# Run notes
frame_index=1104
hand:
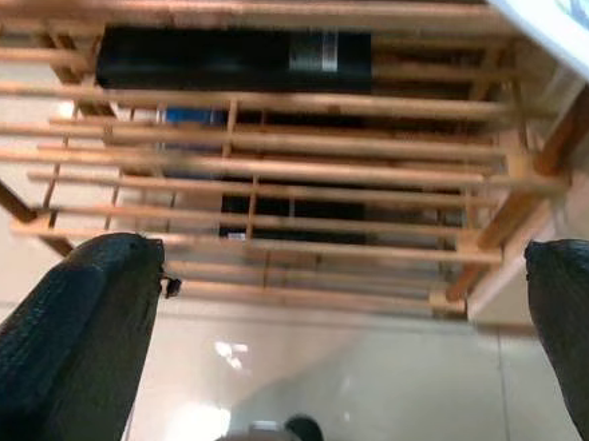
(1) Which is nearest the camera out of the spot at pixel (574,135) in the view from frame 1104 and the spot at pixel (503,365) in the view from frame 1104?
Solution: The spot at pixel (574,135) in the view from frame 1104 is closest.
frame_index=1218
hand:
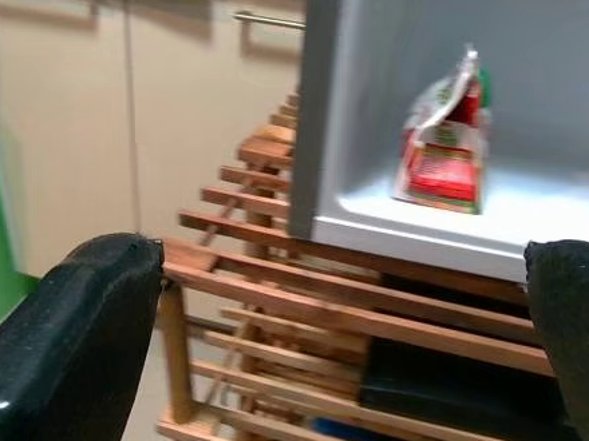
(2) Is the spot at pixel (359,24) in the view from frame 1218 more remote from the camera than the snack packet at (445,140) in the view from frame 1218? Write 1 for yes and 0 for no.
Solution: 0
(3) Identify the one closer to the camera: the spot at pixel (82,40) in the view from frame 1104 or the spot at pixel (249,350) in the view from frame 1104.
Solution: The spot at pixel (82,40) in the view from frame 1104 is the nearer one.
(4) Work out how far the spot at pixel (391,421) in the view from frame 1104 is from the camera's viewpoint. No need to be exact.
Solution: Approximately 77 cm.
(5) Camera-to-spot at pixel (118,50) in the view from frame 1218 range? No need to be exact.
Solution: 87 cm.
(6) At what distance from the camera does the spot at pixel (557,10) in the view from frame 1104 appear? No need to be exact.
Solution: 19 cm from the camera.
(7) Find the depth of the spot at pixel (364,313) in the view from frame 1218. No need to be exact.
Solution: 36 cm or so.
